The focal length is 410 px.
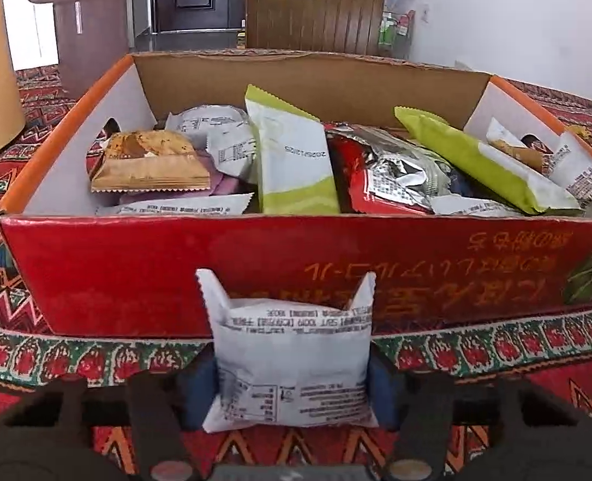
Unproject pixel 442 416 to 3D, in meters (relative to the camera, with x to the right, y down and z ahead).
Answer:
(0.031, 0.037, 0.076)

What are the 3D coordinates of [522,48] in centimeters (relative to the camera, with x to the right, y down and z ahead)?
(68.8, -58.9, 100.5)

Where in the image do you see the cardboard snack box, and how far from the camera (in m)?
[297, 265], 0.145 m

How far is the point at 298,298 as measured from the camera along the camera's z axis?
157mm

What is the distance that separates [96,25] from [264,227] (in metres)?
0.39

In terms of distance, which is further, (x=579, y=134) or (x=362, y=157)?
(x=579, y=134)

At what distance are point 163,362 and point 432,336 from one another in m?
0.12

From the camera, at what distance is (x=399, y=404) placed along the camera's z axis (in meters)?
0.09

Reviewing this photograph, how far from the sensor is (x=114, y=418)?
86 millimetres

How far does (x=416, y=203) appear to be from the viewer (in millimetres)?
203

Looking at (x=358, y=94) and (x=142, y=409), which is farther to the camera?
(x=358, y=94)

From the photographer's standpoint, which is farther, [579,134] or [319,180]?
[579,134]

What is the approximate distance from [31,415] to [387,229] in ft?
0.39

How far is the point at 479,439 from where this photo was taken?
0.465 feet

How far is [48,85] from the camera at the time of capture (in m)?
0.44

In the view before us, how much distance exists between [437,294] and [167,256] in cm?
11.1

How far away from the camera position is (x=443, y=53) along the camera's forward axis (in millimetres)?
1506

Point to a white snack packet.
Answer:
(292, 358)

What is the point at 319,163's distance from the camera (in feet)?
0.73
